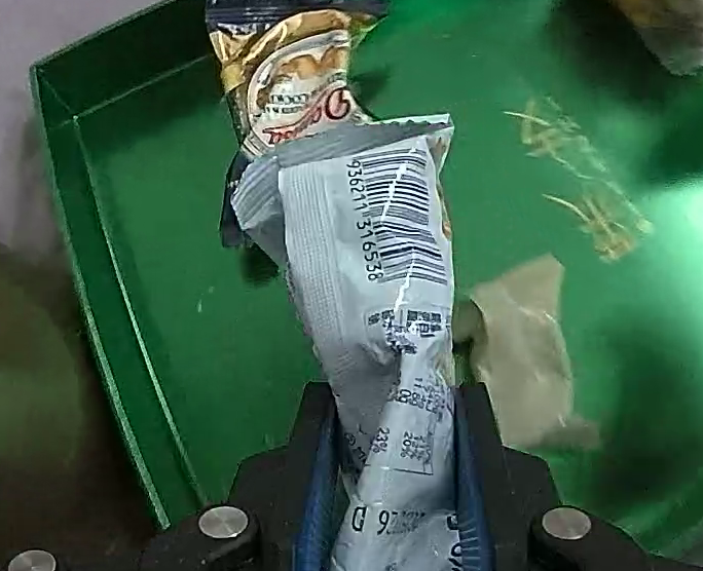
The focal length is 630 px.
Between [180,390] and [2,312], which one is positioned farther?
[180,390]

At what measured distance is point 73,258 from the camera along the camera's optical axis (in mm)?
161

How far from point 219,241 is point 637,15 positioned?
163 millimetres

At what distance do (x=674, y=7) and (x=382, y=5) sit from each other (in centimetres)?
9.9

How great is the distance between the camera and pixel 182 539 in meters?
0.075

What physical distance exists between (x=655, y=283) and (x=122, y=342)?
15.8 centimetres

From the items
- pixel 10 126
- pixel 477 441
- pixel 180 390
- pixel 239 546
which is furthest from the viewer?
pixel 10 126

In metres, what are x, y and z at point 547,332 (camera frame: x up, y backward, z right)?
(-0.012, -0.154, 0.049)

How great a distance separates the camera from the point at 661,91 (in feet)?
0.660

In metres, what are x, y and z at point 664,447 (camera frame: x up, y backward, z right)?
(-0.047, -0.159, 0.087)

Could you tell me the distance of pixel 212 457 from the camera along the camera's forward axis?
0.556 ft

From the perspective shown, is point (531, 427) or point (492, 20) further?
point (492, 20)

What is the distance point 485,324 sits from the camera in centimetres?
15.6

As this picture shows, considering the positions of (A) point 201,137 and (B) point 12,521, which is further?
(A) point 201,137

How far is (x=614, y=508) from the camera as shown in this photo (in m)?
0.153

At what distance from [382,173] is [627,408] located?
0.342ft

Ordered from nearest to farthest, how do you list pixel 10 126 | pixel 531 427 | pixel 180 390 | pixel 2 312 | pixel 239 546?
pixel 239 546 → pixel 2 312 → pixel 531 427 → pixel 180 390 → pixel 10 126

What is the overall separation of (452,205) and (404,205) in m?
0.084

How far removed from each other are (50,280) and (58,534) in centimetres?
7.5

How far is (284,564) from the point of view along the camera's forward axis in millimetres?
75

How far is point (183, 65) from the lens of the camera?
215 mm

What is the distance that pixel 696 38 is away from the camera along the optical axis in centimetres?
17.3

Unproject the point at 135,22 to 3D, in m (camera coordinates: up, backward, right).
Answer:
(0.087, -0.192, -0.074)
